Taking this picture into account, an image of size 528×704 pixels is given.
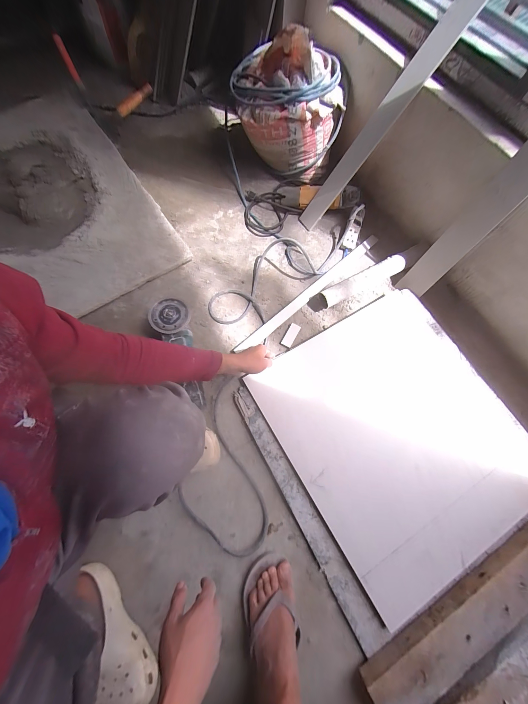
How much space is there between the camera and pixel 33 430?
9.07 inches

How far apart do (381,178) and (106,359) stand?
0.93 meters

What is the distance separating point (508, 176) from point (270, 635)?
99.4 centimetres

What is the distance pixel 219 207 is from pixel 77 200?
1.393 feet

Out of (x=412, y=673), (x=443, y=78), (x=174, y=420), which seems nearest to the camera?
(x=174, y=420)

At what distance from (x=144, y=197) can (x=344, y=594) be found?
1.15 meters

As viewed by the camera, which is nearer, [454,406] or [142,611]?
[142,611]

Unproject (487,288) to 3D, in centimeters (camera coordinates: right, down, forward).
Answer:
(58.2, -16.6, 66.1)

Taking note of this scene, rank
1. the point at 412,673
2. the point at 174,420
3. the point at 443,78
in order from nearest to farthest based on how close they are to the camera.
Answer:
the point at 174,420 < the point at 412,673 < the point at 443,78

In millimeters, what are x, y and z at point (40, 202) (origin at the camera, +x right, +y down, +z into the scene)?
(-633, -423, 720)

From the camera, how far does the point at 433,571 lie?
0.53 meters

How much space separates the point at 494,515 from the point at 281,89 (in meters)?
1.10

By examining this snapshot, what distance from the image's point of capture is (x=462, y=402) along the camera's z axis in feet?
2.08

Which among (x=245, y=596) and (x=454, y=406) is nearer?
(x=245, y=596)

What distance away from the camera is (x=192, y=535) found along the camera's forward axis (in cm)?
56.8

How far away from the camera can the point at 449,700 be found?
0.46 m

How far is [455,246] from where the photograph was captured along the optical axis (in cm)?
62.1

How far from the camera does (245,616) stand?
1.680ft

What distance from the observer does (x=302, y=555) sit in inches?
22.03

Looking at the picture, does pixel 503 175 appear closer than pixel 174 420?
No

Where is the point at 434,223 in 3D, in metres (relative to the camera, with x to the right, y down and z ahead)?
(0.463, -0.350, 0.692)

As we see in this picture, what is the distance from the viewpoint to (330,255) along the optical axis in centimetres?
79.0

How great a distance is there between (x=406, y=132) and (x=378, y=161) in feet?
0.32
